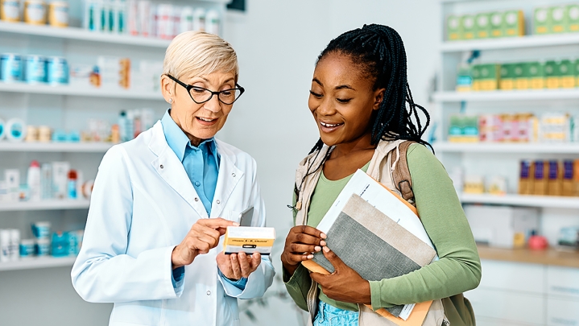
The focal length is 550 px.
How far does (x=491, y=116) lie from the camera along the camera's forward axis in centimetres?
395

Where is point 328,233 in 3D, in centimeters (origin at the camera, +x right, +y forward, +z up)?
(10, 138, -18)

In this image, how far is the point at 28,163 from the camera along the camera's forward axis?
319 centimetres

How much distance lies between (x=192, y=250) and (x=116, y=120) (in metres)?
2.33

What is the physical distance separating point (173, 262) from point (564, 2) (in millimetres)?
3666

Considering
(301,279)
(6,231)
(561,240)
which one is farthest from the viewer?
(561,240)

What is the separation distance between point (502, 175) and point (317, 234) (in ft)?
10.4

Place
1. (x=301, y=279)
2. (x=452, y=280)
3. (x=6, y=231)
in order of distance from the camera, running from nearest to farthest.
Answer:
(x=452, y=280) < (x=301, y=279) < (x=6, y=231)

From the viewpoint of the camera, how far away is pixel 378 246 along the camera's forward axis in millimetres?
1364

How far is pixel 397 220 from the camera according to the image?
4.42 ft

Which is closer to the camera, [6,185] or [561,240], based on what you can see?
[6,185]

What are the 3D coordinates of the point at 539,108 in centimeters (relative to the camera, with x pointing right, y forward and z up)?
(182, 403, 40)

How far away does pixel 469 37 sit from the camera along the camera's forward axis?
3.99 meters

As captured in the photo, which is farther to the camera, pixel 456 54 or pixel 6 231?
pixel 456 54

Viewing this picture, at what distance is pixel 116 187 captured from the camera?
1.40 m

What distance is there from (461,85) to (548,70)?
59cm

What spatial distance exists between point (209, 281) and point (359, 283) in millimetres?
420

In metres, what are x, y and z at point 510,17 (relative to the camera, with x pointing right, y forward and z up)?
(1.54, 3.84, 1.02)

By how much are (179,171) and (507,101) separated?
3.30 metres

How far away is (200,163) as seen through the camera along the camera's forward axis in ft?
5.14

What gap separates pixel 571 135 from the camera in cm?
368

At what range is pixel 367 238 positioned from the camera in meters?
1.37

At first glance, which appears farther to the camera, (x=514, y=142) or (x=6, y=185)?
(x=514, y=142)
